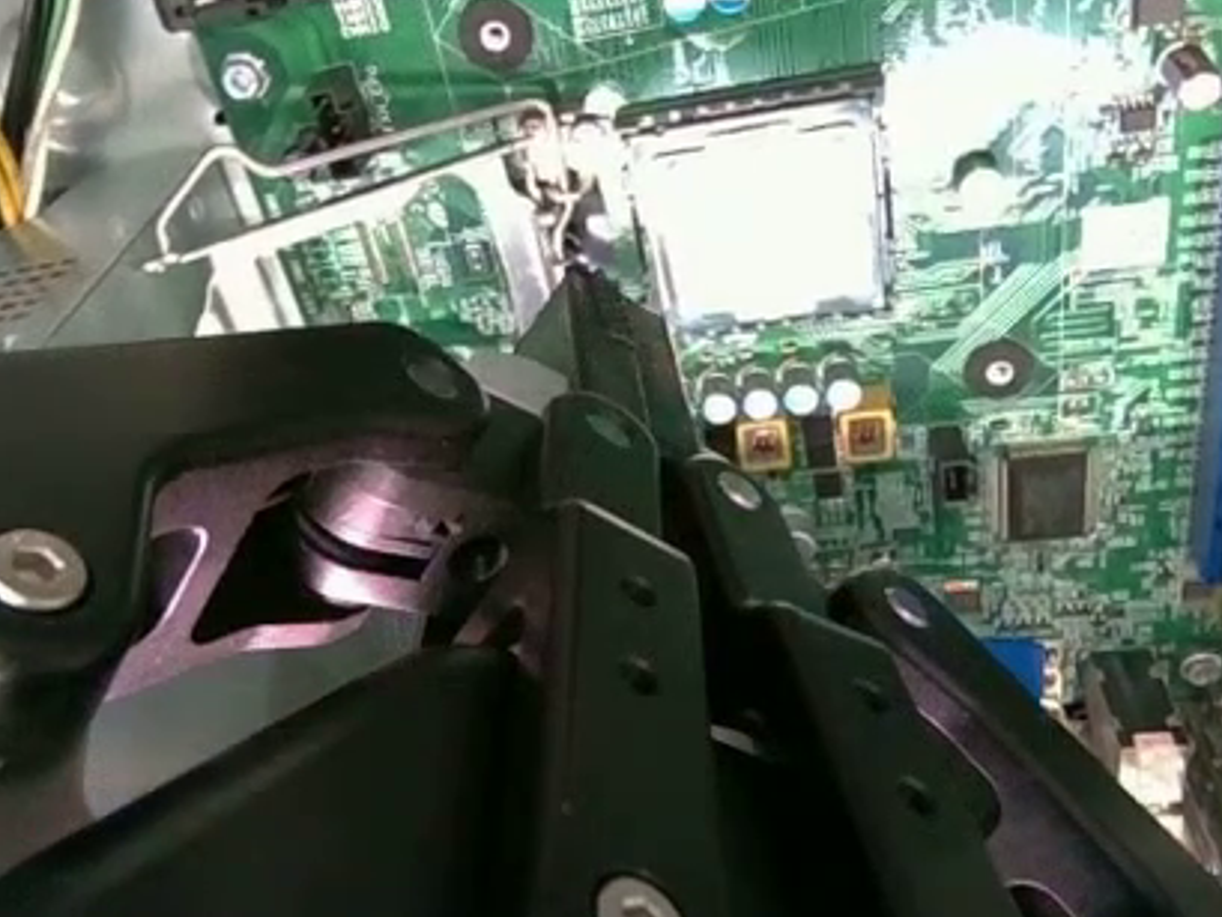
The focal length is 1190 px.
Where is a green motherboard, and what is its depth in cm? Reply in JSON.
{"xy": [996, 165], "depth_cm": 18.7}
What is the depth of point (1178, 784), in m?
0.23
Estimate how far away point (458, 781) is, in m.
0.08
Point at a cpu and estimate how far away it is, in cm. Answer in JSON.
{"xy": [763, 222], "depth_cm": 19.3}
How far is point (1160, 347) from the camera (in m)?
0.20
